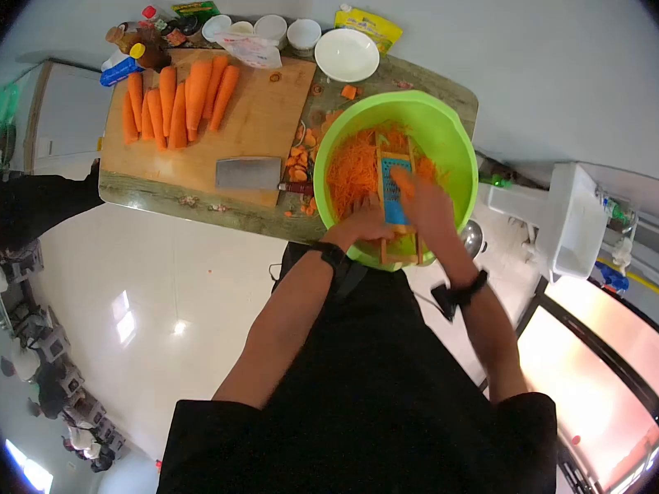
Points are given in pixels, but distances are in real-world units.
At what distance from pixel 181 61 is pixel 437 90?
2.507 feet

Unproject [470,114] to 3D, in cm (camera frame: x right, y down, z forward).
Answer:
(43.9, -41.3, 62.2)

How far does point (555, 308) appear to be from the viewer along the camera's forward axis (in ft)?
4.967

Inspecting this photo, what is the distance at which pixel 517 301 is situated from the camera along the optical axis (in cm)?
196.8

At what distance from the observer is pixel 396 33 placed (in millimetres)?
402

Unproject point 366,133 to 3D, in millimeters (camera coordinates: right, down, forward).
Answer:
(95, -292, 604)

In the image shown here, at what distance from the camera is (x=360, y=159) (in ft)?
1.881

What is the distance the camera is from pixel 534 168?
3.516ft

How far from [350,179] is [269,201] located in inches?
8.92

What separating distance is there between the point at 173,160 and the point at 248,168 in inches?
9.50

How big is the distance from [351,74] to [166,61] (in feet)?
1.765

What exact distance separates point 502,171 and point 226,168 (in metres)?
1.630

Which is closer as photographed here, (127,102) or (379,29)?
(379,29)

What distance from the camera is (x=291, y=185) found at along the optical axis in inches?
25.25

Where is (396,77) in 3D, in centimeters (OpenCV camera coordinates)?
(19.0, -48.3, 58.7)

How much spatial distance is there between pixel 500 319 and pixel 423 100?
45.2 cm

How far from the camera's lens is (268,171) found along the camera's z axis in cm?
62.2

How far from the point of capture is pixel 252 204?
664mm

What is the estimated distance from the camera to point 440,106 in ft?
1.480
